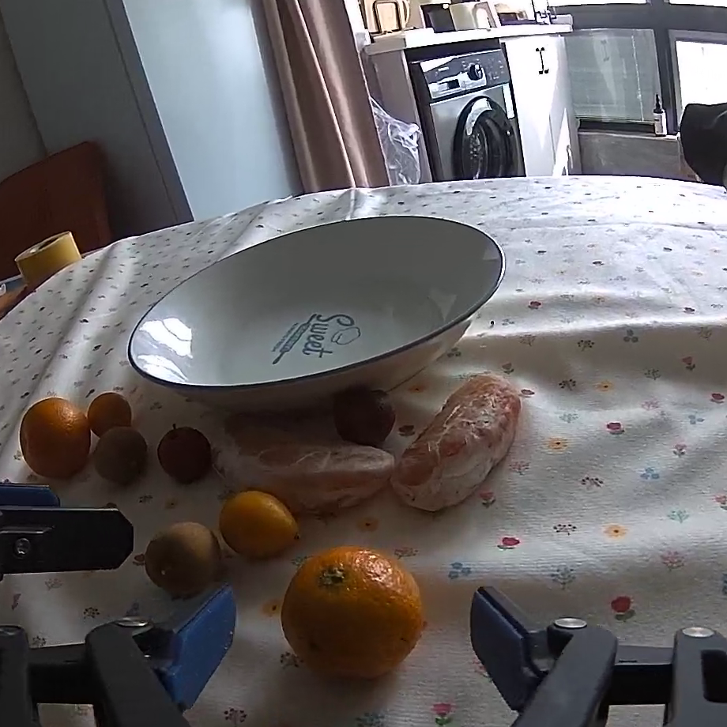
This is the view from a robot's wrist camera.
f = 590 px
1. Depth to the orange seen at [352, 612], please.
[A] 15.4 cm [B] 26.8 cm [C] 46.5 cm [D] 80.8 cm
A
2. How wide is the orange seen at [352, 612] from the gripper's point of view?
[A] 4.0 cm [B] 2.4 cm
A
